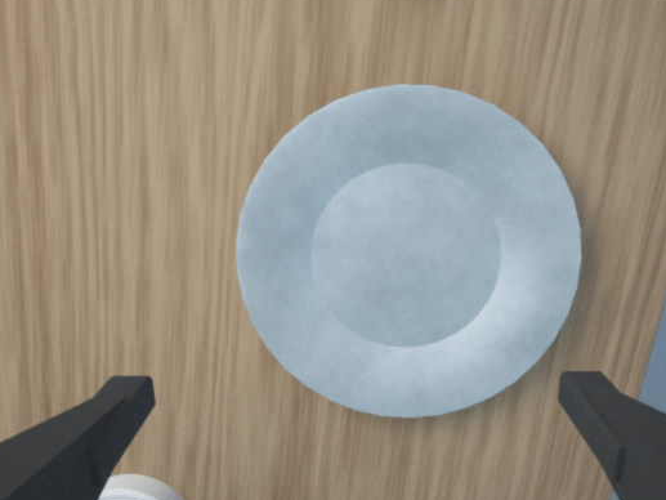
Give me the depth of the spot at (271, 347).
approx. 368 millimetres
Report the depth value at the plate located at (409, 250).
approx. 355 millimetres
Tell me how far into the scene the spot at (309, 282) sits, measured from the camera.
approx. 366 millimetres
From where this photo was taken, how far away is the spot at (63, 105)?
approx. 359 millimetres
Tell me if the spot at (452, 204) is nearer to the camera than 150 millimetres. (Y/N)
N
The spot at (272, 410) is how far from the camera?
approx. 398 millimetres
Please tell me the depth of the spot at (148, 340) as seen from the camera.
approx. 394 millimetres
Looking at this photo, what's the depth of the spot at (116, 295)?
approx. 388 millimetres
